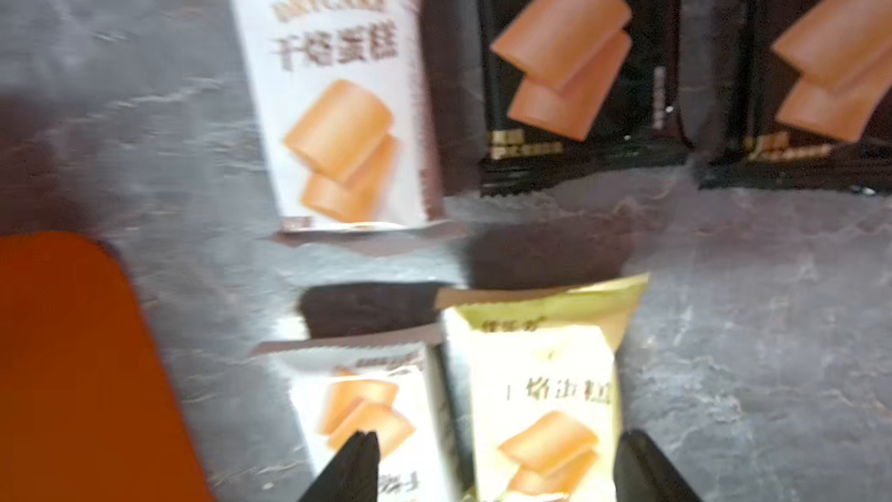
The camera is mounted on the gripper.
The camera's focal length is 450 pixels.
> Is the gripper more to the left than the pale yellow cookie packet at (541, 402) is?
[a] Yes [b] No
[a]
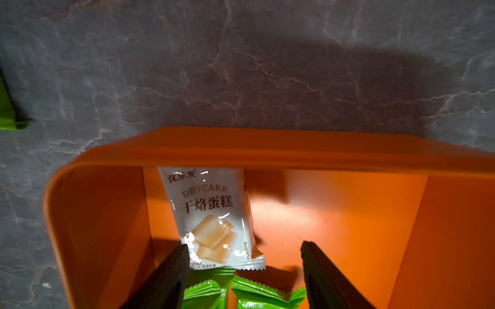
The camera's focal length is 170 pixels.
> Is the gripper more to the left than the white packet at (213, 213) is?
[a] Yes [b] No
[b]
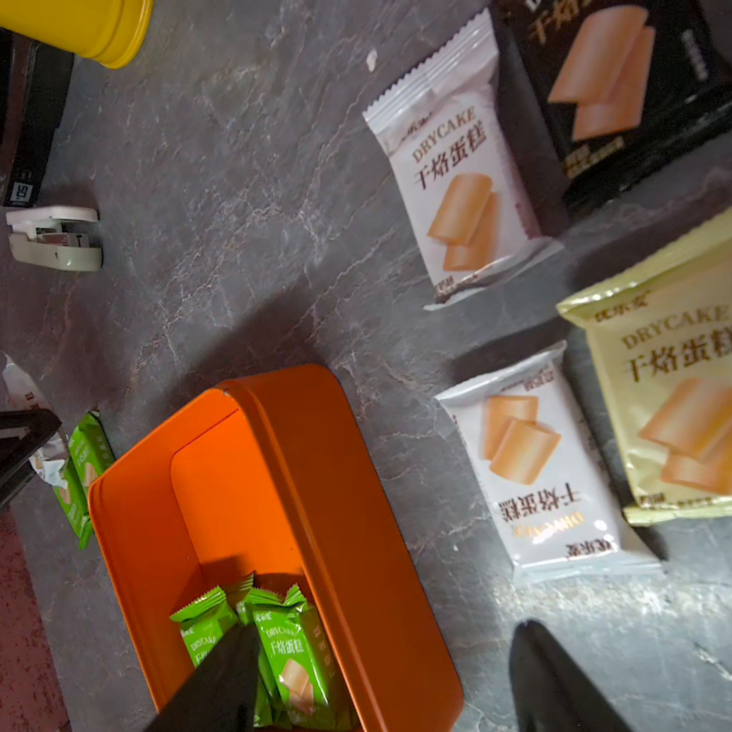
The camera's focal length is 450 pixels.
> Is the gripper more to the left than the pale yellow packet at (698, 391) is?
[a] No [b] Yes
[b]
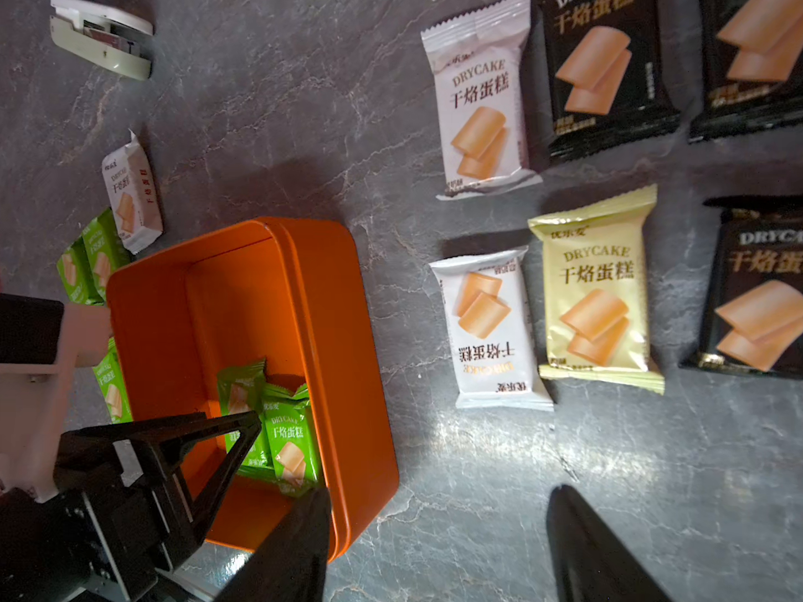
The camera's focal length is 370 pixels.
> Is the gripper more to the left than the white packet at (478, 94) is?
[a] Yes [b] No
[a]
